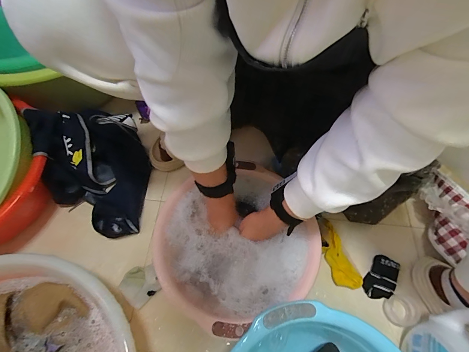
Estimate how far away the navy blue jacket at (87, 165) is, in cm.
57.1
